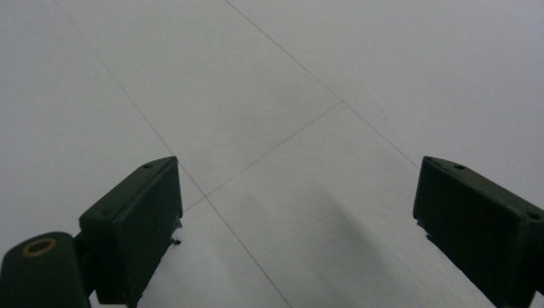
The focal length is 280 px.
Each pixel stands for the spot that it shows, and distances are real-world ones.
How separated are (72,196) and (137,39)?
3.99 inches

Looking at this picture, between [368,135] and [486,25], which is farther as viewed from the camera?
[486,25]

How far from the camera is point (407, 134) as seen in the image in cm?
15.5

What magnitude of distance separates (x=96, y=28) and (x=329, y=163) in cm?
16.1

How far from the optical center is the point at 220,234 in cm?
11.9

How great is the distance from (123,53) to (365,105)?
5.67 inches

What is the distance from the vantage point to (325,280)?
0.11 meters

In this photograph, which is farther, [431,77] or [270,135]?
[431,77]

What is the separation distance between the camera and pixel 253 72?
0.543 ft

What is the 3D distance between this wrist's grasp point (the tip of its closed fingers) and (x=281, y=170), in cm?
2.4

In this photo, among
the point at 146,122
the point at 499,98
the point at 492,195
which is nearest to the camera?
the point at 492,195

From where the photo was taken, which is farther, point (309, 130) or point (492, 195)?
point (309, 130)

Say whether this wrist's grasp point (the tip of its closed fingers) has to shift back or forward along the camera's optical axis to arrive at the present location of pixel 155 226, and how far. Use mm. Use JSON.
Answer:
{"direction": "back", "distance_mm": 36}

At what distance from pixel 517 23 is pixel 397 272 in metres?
0.23

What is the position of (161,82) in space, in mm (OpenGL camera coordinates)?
(-61, 39, -154)

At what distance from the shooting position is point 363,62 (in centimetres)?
18.0

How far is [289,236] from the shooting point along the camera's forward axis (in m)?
0.12

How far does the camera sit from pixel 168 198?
3.31 inches

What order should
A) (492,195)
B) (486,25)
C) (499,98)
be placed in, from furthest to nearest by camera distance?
(486,25) → (499,98) → (492,195)

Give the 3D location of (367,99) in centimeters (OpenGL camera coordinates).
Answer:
(5.7, 3.2, -16.5)

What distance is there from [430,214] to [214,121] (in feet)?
0.35

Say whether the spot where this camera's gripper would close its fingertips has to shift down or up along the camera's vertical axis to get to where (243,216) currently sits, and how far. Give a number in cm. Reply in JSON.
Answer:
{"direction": "down", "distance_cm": 2.1}

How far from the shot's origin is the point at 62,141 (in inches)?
5.17

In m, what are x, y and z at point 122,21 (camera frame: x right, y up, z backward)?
(-0.094, 0.084, -0.175)

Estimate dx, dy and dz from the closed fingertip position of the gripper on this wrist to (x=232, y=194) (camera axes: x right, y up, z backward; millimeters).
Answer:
(-27, -12, -16)

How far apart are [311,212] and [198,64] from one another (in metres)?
0.11

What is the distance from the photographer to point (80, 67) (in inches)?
6.06
